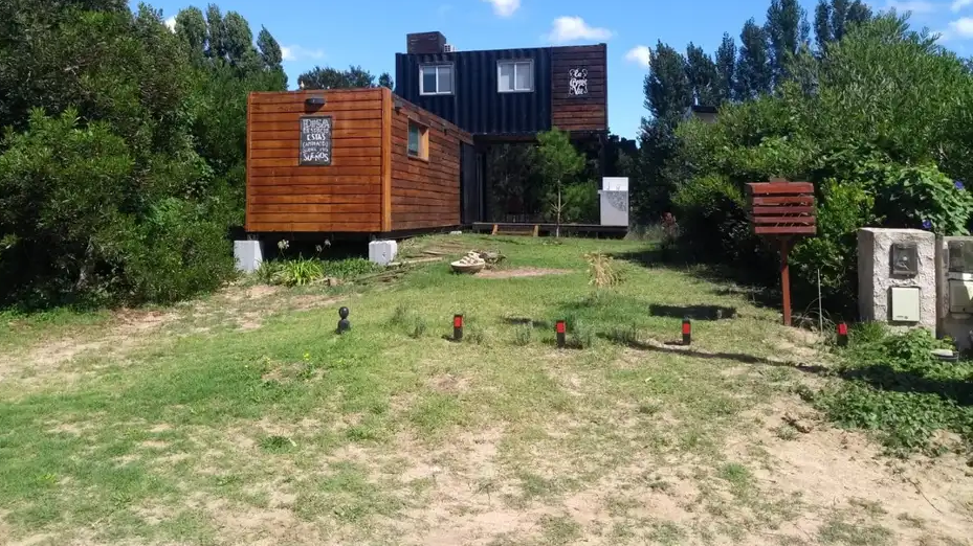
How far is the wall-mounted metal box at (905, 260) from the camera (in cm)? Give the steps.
Edges: (903, 242), (903, 277)
Real span: about 32.8 cm
Apparent span = 277 - 242 = 35 px
Focal length: about 790 px
Distance = focal length * real span / apparent span = 790 * 32.8 / 35 = 740.3 cm
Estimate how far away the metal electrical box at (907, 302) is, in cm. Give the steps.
Edges: (905, 286), (905, 323)
Real span: about 34.0 cm
Apparent span = 323 - 286 = 37 px
Distance = focal length * real span / apparent span = 790 * 34.0 / 37 = 725.9 cm
